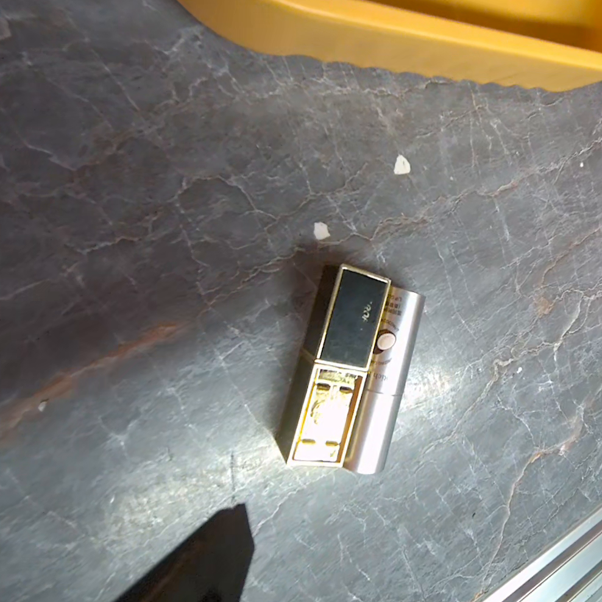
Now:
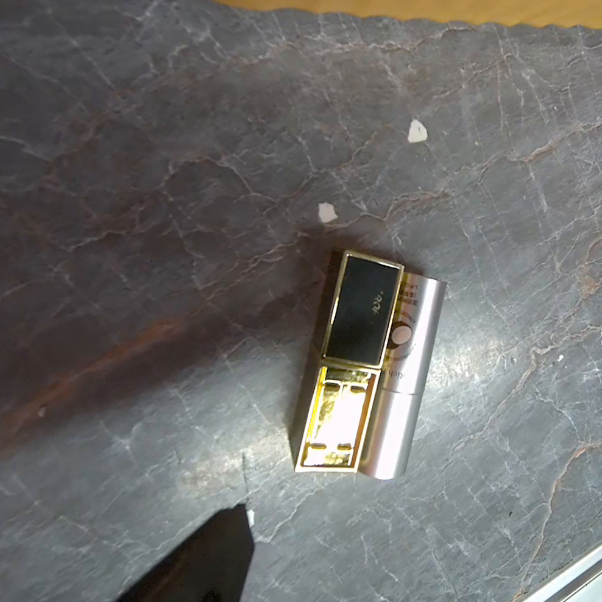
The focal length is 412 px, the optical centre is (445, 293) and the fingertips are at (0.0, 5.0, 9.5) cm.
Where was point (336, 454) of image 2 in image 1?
[323, 450]
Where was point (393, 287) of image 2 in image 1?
[380, 298]
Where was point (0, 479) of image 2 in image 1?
out of view
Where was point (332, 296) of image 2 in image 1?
[327, 304]
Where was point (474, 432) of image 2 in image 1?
[444, 436]
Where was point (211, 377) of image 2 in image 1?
[206, 377]
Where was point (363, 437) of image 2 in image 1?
[349, 434]
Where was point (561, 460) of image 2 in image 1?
[519, 464]
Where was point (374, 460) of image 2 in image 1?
[357, 457]
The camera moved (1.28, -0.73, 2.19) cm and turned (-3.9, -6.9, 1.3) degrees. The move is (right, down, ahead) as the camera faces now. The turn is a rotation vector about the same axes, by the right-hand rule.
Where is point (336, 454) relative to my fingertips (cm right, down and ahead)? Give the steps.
Same point in image 1: (323, 450)
Lens distortion: small
Corrected for the turn = (323, 450) rotated by (3.9, 6.9, -1.3) degrees = (381, 417)
Disparity in x = 381 - 336 = 45 px
Pixels from centre = 381 - 445 = -64 px
Depth = (focal length * move right - pixels from centre * move ahead) / disparity = (412 * 1.28 - (-64) * 2.19) / 45 = (527.36 - (-140.16)) / 45 = 667.52 / 45 = 14.8 cm
Right of the camera: about -3.9 cm
Down from the camera: about 5.4 cm
Offset = (right, down, depth) - fingertips = (-3.9, 5.4, 14.8) - (0.0, 5.0, 9.5) = (-3.9, 0.4, 5.3) cm
Between the fingers? no
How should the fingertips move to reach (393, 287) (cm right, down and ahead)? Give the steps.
Same point in image 1: (380, 298)
Lens distortion: small
Corrected for the turn = (380, 298) rotated by (3.9, 6.9, -1.3) degrees = (430, 271)
Disparity in x = 430 - 393 = 37 px
Pixels from centre = 430 - 445 = -15 px
Depth = (focal length * move right - pixels from centre * move ahead) / disparity = (412 * 1.28 - (-15) * 2.19) / 37 = (527.36 - (-32.85)) / 37 = 560.21 / 37 = 15.1 cm
Right of the camera = (x - centre x) * depth / focal length = (393 - 445) * 15.1 / 412 = -1.9 cm
Down from the camera = (y - centre y) * depth / focal length = (287 - 293) * 15.1 / 412 = -0.2 cm
Offset = (right, down, depth) - fingertips = (-1.9, -0.2, 15.1) - (0.0, 5.0, 9.5) = (-1.9, -5.2, 5.6) cm
Between the fingers? no
